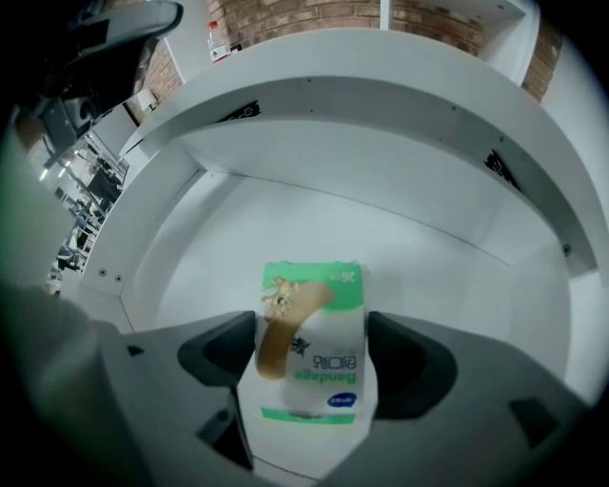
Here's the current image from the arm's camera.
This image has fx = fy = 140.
**the spot at pixel (372, 127) vs the open white desk drawer at (380, 182), which is further away**
The open white desk drawer at (380, 182)

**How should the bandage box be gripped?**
Gently by its sides, without crushing it

**Guess how far the spot at pixel (339, 127) is from the lens.**
Approx. 7.7 cm

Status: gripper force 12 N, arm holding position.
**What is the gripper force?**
The gripper force is 12 N.

**Find the difference in distance from the camera, the spot at pixel (334, 227) versus the spot at pixel (284, 319).**
Approx. 4.7 cm

**How far away from the viewer does the spot at pixel (266, 129) sit?**
Approx. 9.9 cm

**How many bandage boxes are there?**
One

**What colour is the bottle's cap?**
Red

